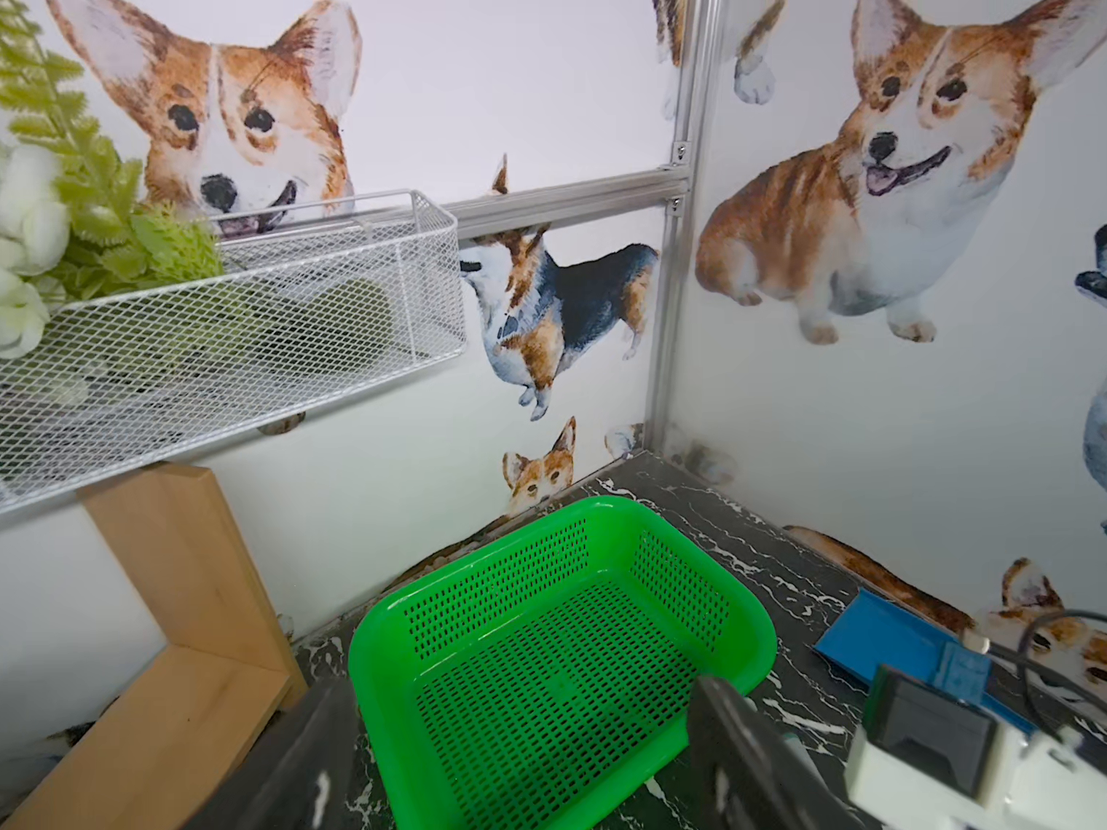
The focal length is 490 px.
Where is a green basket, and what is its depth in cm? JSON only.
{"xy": [526, 665], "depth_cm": 54.9}
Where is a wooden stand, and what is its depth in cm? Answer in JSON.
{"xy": [167, 741], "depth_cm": 42.7}
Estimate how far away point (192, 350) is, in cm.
31.1
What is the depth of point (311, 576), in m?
0.590
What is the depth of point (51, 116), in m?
0.237
